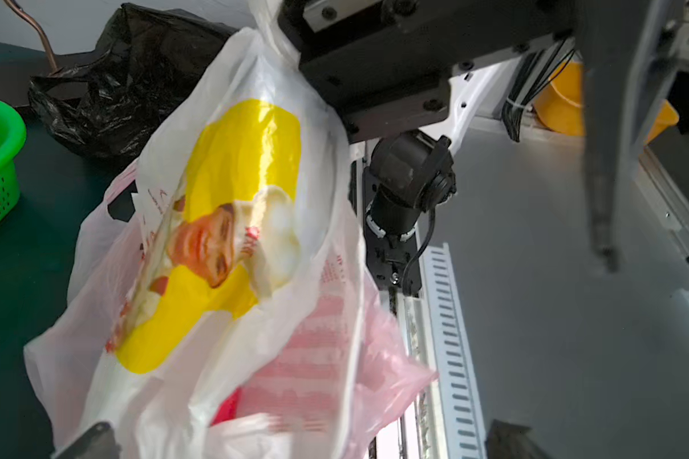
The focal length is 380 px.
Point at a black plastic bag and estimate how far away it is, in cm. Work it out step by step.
Position in the image: (129, 70)
Endpoints: (61, 143), (174, 10)
Apparent span = sqrt((174 - 61)^2 + (143 - 10)^2) = 175 px
Physical span: about 20.3 cm
Depth = focal length * physical span / apparent span = 380 * 20.3 / 175 = 44.1 cm
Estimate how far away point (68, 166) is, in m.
0.511
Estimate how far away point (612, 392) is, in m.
0.436
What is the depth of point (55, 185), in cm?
48.8
